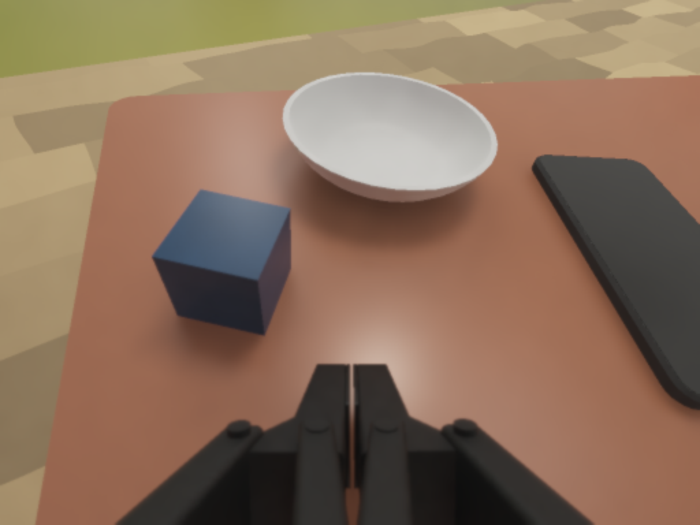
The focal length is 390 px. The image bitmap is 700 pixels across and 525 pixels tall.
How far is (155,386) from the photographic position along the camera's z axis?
0.127 meters

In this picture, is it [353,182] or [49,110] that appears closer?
[353,182]

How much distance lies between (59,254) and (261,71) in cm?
19.0

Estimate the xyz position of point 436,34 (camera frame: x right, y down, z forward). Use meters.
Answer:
(0.082, -0.216, 0.366)

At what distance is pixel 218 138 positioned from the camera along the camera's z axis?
0.722 feet

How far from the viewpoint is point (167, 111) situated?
0.764 ft

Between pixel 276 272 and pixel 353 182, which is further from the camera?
pixel 353 182

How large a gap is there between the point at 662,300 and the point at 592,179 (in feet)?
0.271

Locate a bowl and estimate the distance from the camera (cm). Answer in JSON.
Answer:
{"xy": [388, 136], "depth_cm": 23.3}

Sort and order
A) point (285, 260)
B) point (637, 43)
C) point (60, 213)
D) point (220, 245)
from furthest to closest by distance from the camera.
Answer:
1. point (637, 43)
2. point (60, 213)
3. point (285, 260)
4. point (220, 245)

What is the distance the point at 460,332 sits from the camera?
15.3cm

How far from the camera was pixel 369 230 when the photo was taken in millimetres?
185

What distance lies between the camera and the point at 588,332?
0.159 metres

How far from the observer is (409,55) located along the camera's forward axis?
0.327m

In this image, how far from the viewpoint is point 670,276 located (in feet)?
0.570

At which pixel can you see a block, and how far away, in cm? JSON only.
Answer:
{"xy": [227, 261], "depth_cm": 12.1}

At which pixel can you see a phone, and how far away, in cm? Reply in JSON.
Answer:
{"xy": [636, 257], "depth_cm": 18.0}

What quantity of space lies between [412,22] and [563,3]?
247 mm

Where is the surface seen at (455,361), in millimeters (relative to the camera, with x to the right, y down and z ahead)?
(40, 37, 144)
